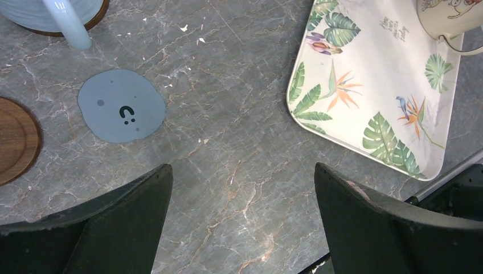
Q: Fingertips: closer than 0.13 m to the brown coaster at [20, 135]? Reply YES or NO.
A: NO
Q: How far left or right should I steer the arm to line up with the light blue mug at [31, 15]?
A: left by 0.191 m
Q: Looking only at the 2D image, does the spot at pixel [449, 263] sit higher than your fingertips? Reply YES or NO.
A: NO
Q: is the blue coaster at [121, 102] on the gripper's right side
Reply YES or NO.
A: NO
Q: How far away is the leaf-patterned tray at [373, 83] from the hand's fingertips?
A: 0.333 m
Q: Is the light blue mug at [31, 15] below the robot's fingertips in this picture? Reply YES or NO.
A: NO
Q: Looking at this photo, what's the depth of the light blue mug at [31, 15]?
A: 0.221 m
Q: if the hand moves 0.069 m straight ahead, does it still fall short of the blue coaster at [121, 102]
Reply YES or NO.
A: YES
